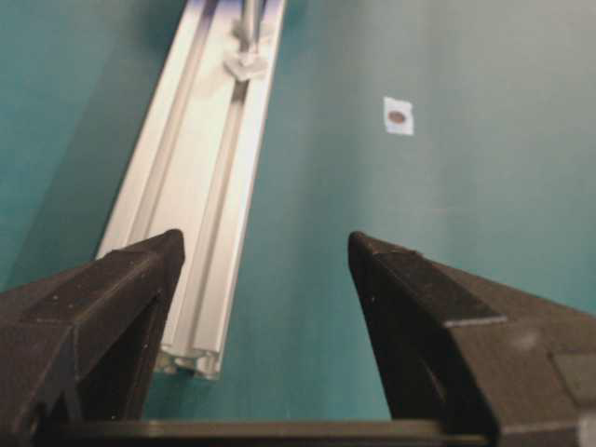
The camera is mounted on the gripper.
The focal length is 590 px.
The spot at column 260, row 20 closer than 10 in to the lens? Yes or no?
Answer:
No
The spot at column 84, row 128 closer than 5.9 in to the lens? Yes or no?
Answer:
No
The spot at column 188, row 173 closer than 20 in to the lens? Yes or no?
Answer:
Yes
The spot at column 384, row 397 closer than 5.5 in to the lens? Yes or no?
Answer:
No
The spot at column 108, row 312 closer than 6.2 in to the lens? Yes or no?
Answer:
Yes
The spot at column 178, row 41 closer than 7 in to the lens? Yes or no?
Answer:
No
